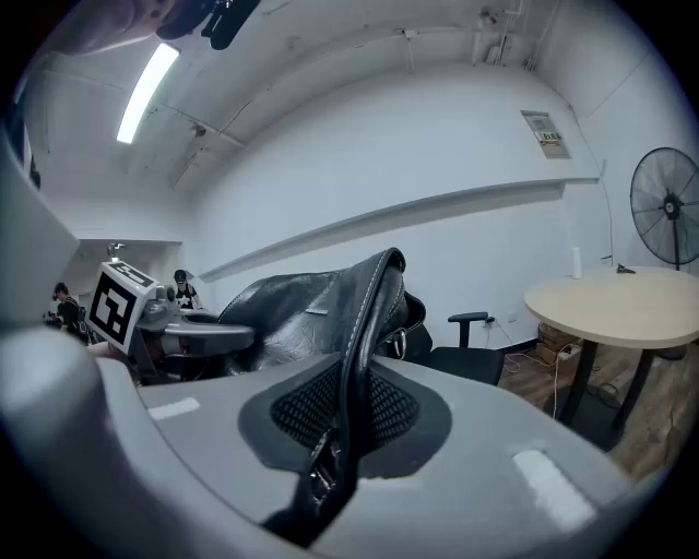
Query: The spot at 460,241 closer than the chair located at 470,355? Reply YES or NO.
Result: NO
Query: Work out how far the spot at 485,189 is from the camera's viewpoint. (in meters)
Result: 0.988 metres
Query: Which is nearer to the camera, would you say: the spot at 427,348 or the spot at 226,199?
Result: The spot at 427,348
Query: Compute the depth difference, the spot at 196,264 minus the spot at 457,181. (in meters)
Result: 1.218 metres
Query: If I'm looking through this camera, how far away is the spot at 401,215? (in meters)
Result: 1.304 metres
